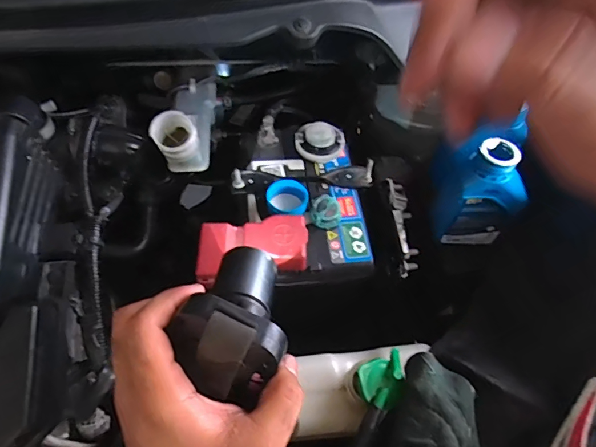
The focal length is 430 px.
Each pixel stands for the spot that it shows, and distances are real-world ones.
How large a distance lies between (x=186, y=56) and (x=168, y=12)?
0.601 feet

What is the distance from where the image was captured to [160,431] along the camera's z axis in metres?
0.22

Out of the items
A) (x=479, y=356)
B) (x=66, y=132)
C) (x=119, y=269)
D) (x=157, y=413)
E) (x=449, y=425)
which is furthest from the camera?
(x=119, y=269)

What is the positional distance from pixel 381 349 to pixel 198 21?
347 mm

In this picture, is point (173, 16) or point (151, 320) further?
point (173, 16)

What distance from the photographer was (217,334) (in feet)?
0.74

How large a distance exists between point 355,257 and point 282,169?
13.2cm

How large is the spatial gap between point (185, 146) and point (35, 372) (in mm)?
229

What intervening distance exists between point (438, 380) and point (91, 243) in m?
0.36

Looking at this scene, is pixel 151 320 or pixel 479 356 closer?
pixel 151 320

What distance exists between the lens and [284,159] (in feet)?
1.60

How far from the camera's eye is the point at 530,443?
33.3 cm

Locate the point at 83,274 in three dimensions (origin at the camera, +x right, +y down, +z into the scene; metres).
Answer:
(-0.218, 0.052, 0.439)

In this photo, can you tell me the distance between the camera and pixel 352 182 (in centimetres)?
47.5

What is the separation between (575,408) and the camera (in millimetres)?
324

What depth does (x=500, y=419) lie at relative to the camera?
35.0 centimetres

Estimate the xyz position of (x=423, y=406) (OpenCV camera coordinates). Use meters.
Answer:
(0.099, 0.143, 0.338)

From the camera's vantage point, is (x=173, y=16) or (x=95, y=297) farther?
(x=95, y=297)

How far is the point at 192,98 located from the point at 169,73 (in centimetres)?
11.0

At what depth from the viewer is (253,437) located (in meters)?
0.23

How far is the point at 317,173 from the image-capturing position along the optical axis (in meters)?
0.48

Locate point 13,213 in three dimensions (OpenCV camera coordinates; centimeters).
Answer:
(-26.5, -0.9, 40.2)

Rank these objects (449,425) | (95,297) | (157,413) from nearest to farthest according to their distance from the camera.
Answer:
(157,413) < (449,425) < (95,297)
